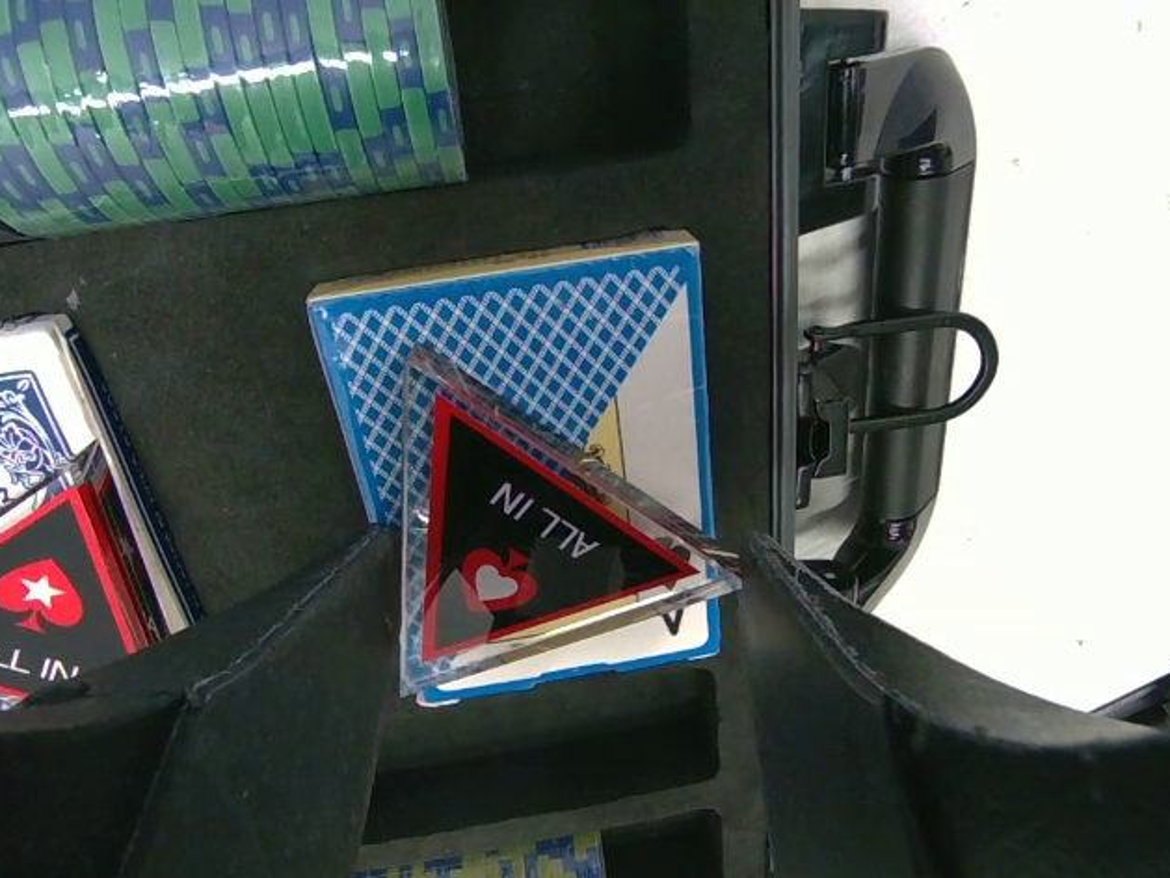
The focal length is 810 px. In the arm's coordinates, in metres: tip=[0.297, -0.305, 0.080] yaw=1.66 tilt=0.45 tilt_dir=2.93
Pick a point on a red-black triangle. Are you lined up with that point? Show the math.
Red-black triangle: at (540, 557)
Going straight down, the gripper lands at: (570, 547)
Gap right in the picture ≈ -0.006 m
Gap up in the picture ≈ 0.000 m
Picture right, in the arm's axes = (cos(yaw), sin(yaw)) = (cos(1.66), sin(1.66)) = (-0.089, 0.996)
Picture up, in the arm's axes = (-sin(yaw), cos(yaw)) = (-0.996, -0.089)
Move = gap right * picture right + gap up * picture up = -0.006 * (-0.089, 0.996) + 0.000 * (-0.996, -0.089) = (0.001, -0.006) m
Goal = tip + move = (0.297, -0.305) + (0.001, -0.006) = (0.298, -0.311) m
Distance to move = sqrt(0.001^2 + (-0.006)^2) = 0.006 m
Lined up (within 0.02 m)? 0.006 < 0.02, so yes
